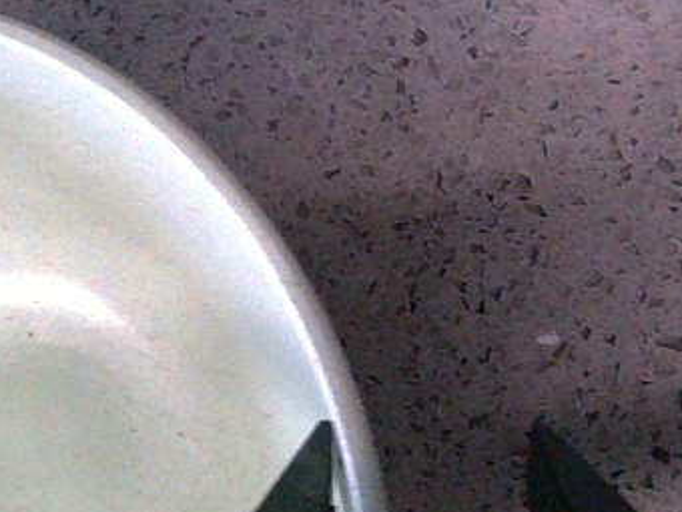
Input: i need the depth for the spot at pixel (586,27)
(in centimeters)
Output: 12.6 centimeters
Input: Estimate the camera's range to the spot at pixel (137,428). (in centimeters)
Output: 12.4 centimeters
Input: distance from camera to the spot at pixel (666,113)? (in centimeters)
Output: 12.3 centimeters
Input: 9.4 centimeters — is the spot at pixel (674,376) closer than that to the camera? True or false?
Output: false
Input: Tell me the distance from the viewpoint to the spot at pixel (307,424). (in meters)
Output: 0.110 meters
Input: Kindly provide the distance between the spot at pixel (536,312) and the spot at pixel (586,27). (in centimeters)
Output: 4.6 centimeters
